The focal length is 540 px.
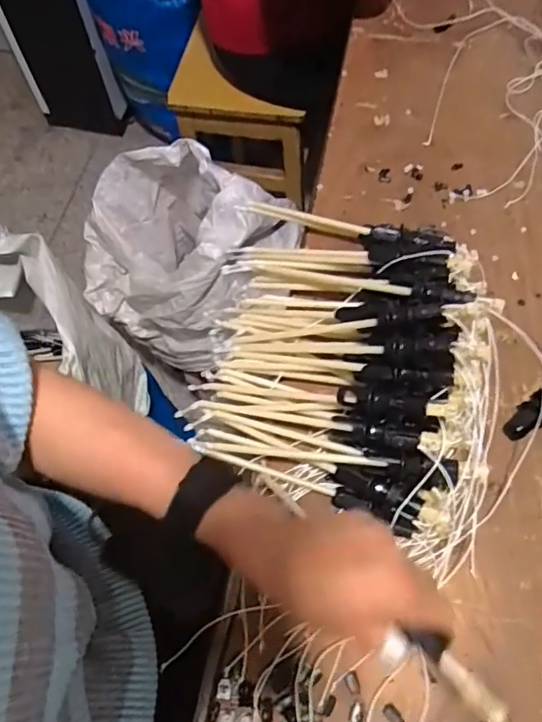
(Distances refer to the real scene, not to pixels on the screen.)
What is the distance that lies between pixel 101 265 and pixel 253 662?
0.734 m

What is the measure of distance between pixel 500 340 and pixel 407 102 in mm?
306

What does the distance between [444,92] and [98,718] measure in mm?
680

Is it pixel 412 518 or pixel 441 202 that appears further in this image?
pixel 441 202

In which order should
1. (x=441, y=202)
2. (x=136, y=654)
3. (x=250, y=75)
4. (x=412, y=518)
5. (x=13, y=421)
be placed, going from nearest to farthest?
(x=13, y=421) < (x=136, y=654) < (x=412, y=518) < (x=441, y=202) < (x=250, y=75)

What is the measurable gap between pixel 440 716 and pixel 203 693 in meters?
0.165

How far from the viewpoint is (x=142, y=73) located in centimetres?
126.5

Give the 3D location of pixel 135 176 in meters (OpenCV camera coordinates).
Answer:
(-0.219, -0.289, 0.880)

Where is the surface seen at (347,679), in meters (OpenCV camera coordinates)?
(0.054, 0.228, 0.365)

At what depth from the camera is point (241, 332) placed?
1.563 feet

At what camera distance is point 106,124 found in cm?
152.9

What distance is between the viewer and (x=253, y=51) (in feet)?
2.762

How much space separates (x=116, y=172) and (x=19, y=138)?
35.90 inches

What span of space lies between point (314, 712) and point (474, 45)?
2.391ft

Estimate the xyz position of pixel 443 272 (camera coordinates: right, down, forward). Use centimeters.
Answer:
(13.5, -6.7, 43.3)

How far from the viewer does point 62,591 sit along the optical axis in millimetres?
258

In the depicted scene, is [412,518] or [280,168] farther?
[280,168]

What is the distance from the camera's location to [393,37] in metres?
0.692

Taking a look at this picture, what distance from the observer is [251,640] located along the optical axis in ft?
1.222

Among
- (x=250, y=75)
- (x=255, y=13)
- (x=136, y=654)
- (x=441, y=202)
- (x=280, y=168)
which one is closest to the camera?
(x=136, y=654)

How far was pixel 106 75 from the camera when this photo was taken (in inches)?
54.50

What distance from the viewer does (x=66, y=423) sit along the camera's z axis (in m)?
0.318

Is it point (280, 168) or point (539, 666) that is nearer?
point (539, 666)
